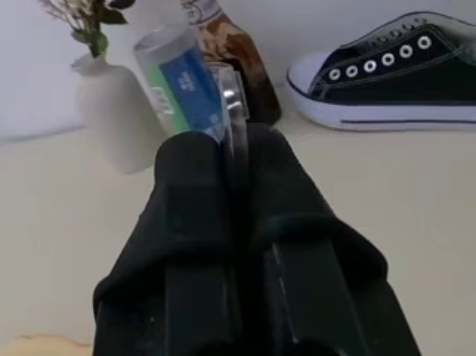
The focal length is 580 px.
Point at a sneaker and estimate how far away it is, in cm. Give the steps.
Location: (429, 70)
Endpoints: (442, 15), (442, 127)
Apparent span = 127 - 15 = 112 px
Actual span ≈ 9.4 cm
Distance = focal length * actual span / apparent span = 580 * 9.4 / 112 = 48.7 cm
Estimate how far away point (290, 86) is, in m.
0.60
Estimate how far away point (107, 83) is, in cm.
64.1
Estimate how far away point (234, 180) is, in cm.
8.1
